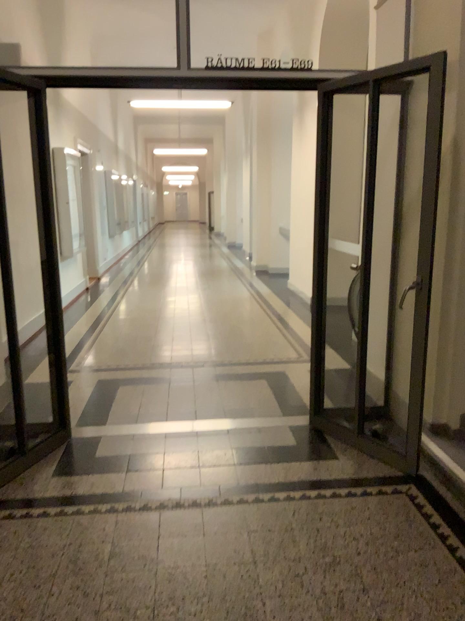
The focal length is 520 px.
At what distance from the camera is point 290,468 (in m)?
2.88

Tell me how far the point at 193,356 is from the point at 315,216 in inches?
87.1

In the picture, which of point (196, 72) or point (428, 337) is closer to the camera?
point (428, 337)

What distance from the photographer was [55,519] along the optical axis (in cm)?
244

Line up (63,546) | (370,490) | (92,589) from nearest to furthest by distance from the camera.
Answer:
(92,589) < (63,546) < (370,490)

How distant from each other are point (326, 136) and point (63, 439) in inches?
95.6

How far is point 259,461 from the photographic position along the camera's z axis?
2.96m

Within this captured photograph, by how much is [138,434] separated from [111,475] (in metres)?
0.52

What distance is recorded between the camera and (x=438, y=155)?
2.45 m

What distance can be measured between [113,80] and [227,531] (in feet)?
8.18

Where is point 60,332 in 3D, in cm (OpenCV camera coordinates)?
(-103, 14, 308)

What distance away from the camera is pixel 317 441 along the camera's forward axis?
10.4 feet

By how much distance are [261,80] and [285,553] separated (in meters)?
2.50

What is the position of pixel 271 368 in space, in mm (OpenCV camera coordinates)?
(336, 533, 4613)

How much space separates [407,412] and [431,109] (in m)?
1.58

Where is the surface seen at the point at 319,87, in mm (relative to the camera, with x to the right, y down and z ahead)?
(497, -1273, 2988)

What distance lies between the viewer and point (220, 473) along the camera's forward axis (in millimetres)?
2824

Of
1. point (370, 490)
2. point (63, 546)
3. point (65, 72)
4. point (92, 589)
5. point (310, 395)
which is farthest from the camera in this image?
point (310, 395)

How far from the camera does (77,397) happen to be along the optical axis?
154 inches

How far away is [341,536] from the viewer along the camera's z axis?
2299 millimetres

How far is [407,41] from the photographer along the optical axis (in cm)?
311

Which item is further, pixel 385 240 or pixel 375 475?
pixel 385 240
